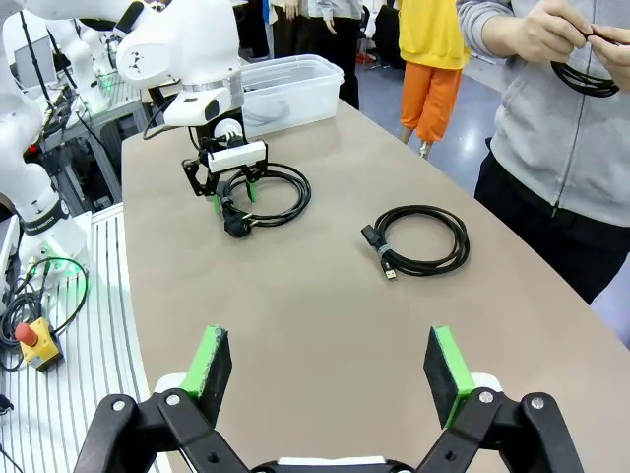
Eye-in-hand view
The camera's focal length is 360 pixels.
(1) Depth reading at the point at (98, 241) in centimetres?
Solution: 80.1
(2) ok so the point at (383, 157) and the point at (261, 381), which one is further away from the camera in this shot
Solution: point at (383, 157)
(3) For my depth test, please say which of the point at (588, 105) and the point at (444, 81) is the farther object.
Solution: point at (444, 81)
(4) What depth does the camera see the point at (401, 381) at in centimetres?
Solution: 38.5
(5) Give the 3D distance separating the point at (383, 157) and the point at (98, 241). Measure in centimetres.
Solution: 72.8
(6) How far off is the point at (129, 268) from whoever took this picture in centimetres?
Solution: 53.1
